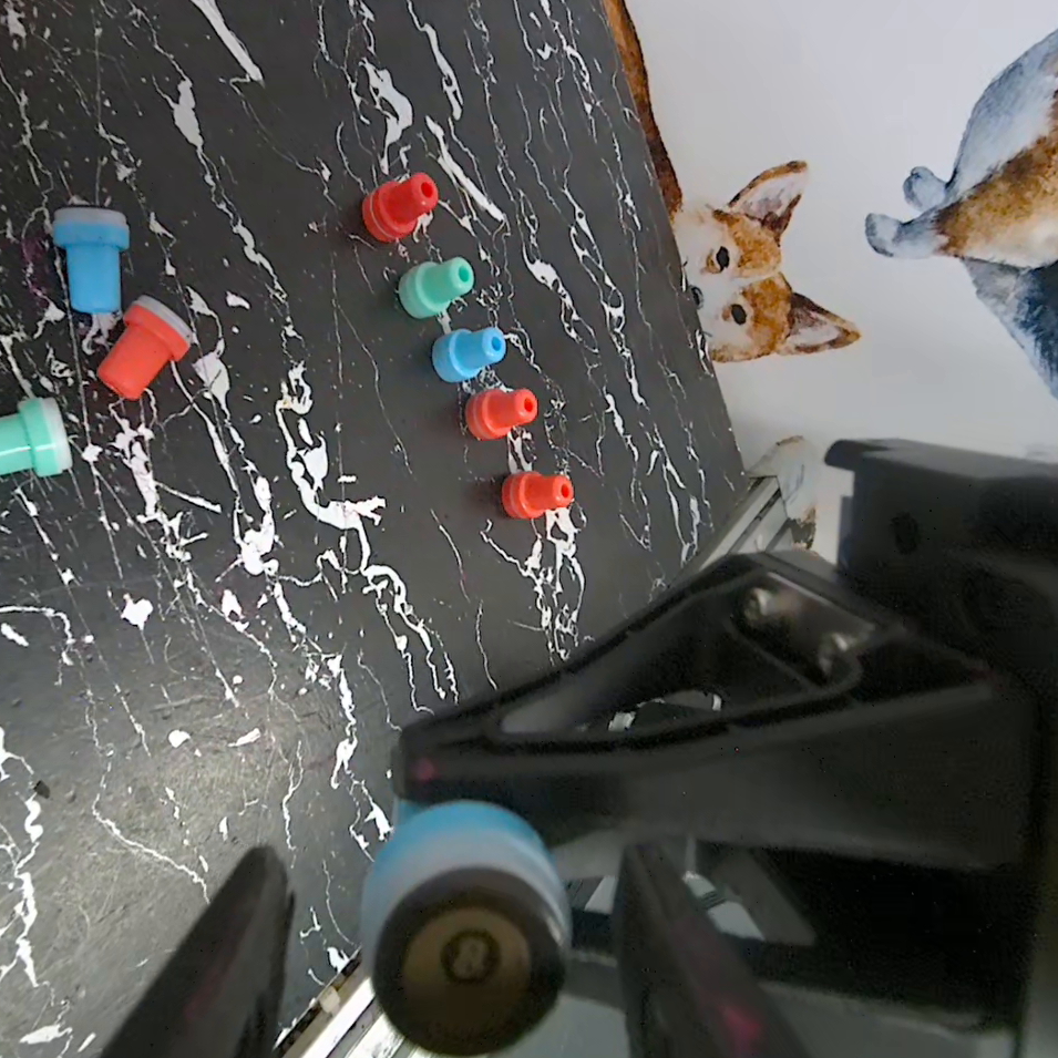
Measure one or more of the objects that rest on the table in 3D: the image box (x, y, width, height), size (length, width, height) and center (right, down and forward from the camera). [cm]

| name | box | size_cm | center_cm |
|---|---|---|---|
| blue plastic nozzle | [52, 207, 78, 107] | [3.2, 2.2, 2.6] | [-16.8, -9.5, 26.3] |
| red plastic nozzle | [97, 297, 94, 103] | [3.1, 2.4, 2.6] | [-15.4, -6.6, 27.6] |
| red plastic nozzle | [362, 173, 78, 71] | [2.2, 2.1, 3.7] | [-6.8, -15.5, 36.8] |
| blue plastic nozzle | [432, 327, 74, 56] | [2.2, 2.1, 3.6] | [-3.6, -9.0, 40.0] |
| red plastic nozzle | [466, 389, 71, 51] | [2.1, 1.9, 3.5] | [-2.0, -6.3, 41.6] |
| red plastic nozzle | [502, 472, 72, 48] | [2.6, 2.2, 3.4] | [0.1, -1.9, 43.7] |

